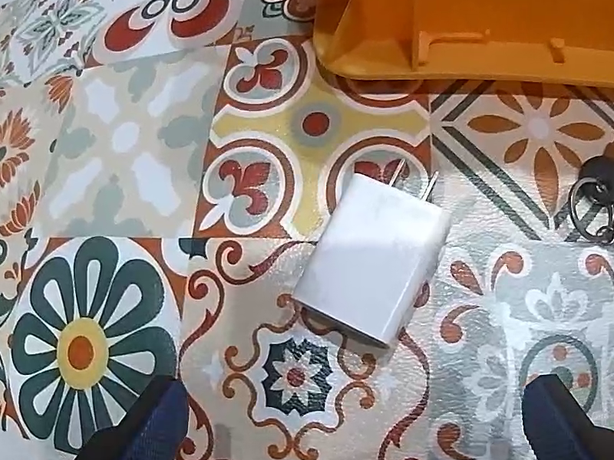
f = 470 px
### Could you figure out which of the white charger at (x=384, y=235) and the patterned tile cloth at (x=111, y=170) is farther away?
The patterned tile cloth

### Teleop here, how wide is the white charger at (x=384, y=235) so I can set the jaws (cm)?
3.6 centimetres

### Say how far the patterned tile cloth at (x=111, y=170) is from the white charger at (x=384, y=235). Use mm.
133 millimetres

